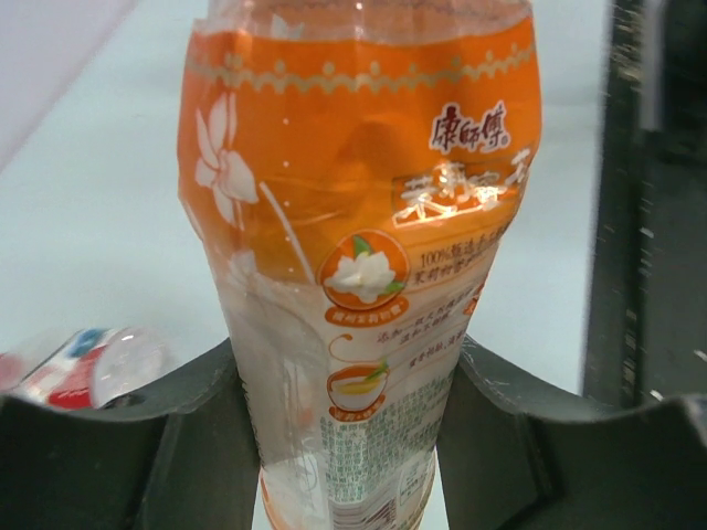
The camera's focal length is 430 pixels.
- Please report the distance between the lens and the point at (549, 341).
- 11.4 in
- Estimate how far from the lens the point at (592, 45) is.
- 16.1 in
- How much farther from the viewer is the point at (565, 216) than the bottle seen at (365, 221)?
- 10.6 in
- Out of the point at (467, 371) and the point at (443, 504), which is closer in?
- The point at (467, 371)
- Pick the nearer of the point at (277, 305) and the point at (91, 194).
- The point at (277, 305)
